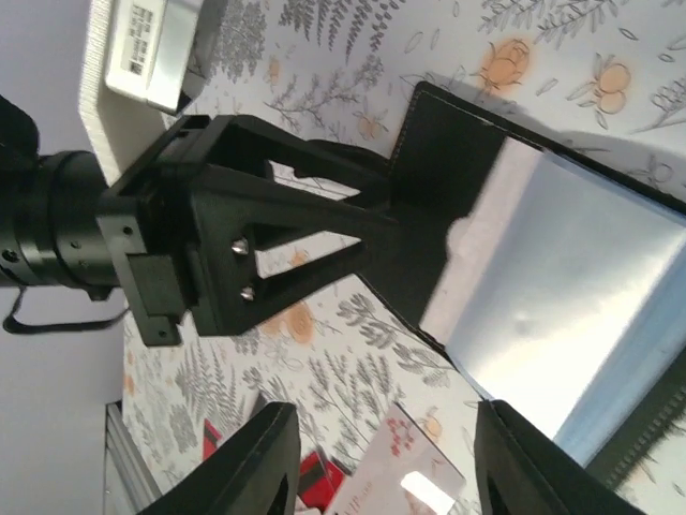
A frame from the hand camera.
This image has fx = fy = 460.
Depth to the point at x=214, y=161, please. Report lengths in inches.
7.6 in.

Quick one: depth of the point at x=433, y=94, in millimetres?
205 mm.

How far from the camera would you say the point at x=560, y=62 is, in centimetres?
16.3 cm.

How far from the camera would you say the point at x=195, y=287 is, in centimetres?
17.7 cm.

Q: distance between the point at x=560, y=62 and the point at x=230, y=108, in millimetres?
269 mm.

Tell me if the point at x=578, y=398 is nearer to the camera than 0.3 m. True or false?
True.

